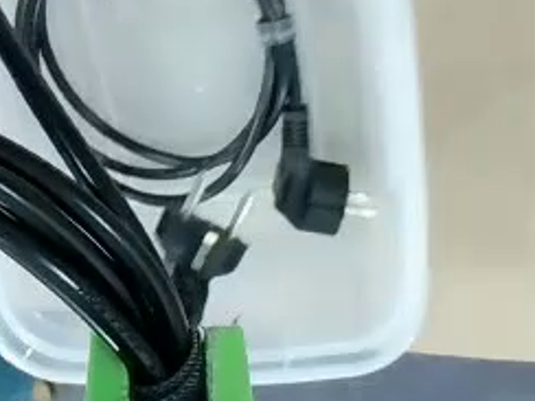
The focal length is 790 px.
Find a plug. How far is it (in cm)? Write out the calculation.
Position in the image: (312, 185)
Edge pixels: (277, 169), (347, 169)
Size in pixels = 347 − 277 = 70 px
Physical size ≈ 3.5 cm
Distance = focal length × physical size ÷ size in pixels = 790 × 3.5 ÷ 70 = 39.5 cm
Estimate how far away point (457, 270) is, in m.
0.43
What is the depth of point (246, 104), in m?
0.41
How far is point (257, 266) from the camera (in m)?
0.46
